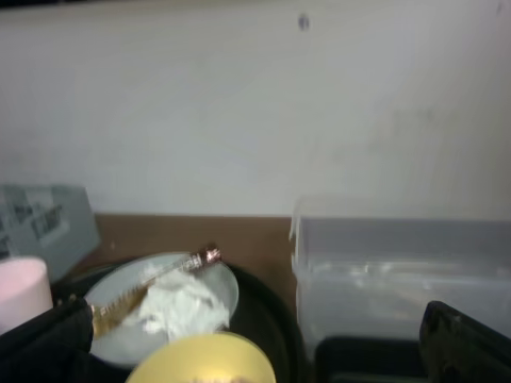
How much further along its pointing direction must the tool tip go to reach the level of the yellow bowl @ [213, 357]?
0.148 m.
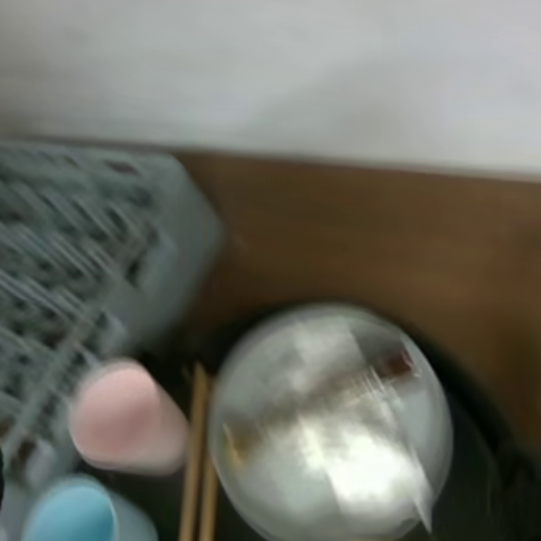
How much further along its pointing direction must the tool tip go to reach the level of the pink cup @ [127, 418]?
0.247 m.
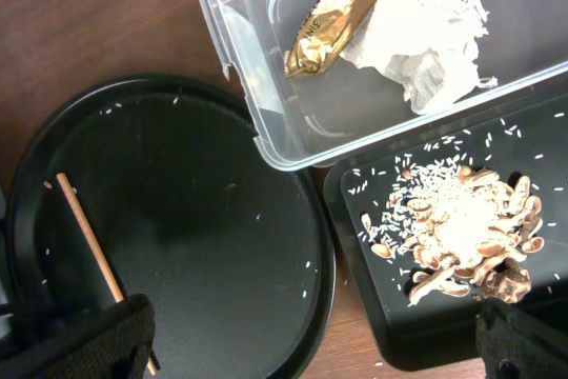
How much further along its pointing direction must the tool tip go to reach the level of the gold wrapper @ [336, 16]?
0.241 m.
